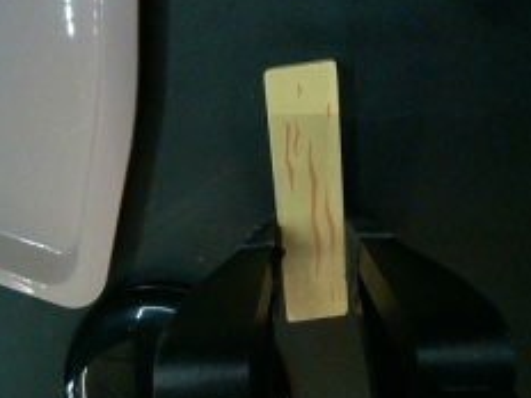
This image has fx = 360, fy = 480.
(1) Any idea how wide the yellow wooden strip @ x=312, y=186 is? Report lengths in inches. Just the number.
Solution: 0.9
(2) What distance is the yellow wooden strip @ x=312, y=186 from the camera at? Report lengths in inches. Just the number.
Solution: 4.9
